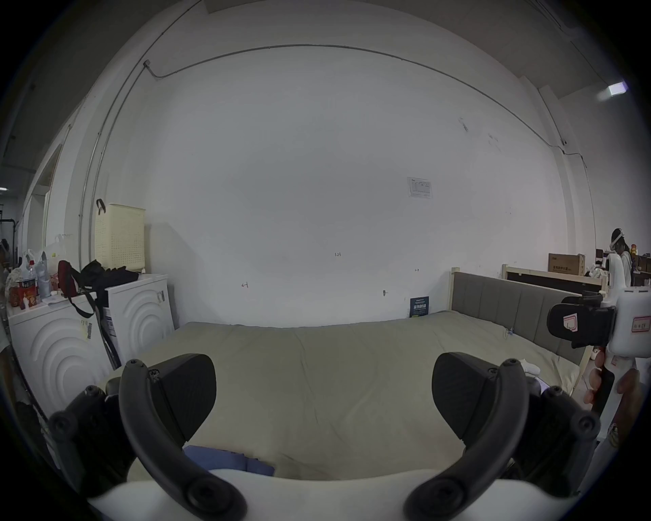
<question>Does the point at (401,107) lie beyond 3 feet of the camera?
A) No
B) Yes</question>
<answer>B</answer>
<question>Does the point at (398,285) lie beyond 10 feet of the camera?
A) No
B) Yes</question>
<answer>A</answer>
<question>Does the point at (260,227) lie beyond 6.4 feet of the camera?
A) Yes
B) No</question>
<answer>B</answer>
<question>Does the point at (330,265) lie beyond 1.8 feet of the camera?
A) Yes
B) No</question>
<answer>A</answer>
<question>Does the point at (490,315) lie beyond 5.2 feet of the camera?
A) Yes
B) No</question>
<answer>B</answer>
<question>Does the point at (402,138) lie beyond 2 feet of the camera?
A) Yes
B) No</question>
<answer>A</answer>
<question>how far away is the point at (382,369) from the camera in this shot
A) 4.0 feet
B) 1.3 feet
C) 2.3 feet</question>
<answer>C</answer>
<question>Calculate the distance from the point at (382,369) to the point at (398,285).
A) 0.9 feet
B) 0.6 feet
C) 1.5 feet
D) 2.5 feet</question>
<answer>D</answer>
